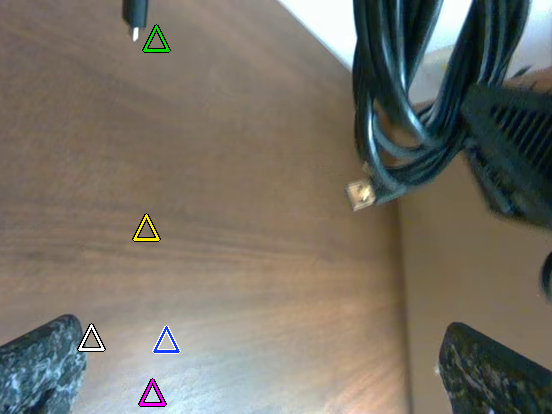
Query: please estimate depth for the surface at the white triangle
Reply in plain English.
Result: Close to 29.5 cm.
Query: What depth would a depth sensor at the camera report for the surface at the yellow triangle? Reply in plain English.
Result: 34.9 cm.
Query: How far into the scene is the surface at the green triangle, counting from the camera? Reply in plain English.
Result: Estimated at 38.2 cm.
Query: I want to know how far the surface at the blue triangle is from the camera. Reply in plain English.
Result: About 35.4 cm.
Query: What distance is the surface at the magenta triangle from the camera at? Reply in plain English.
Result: 33.5 cm from the camera.
